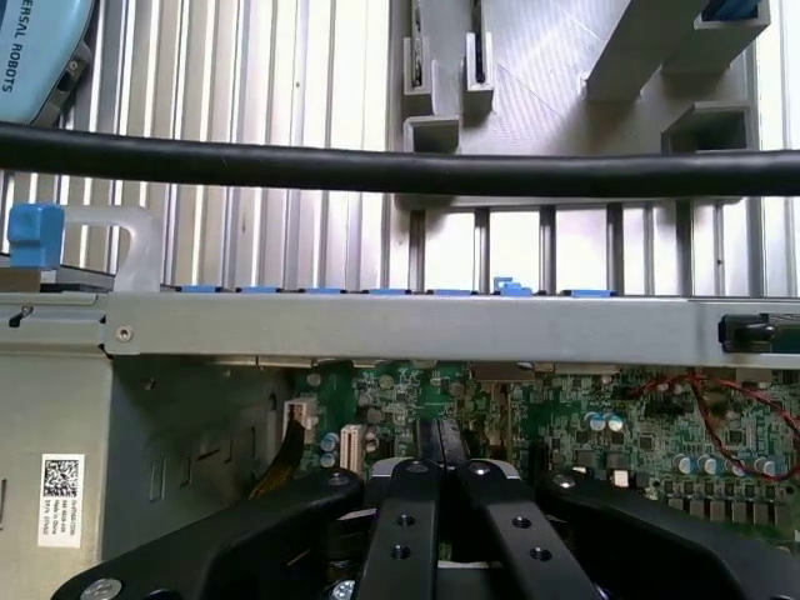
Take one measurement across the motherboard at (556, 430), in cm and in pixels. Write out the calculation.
Real size ≈ 26.9 cm
Opposite edges: (293, 387), (789, 469)
Size in the image = √((789 − 293)² + (469 − 387)²) = 503 px
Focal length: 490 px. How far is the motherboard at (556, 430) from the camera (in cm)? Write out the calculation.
Depth = focal length × real size / size in the image = 490 × 26.9 / 503 = 26.2 cm
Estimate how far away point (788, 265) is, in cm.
28.3
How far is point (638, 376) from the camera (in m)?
0.27
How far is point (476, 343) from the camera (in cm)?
12.5
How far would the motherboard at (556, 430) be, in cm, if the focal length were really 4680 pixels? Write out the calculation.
Depth = focal length × real size / size in the image = 4680 × 26.9 / 503 = 250.3 cm
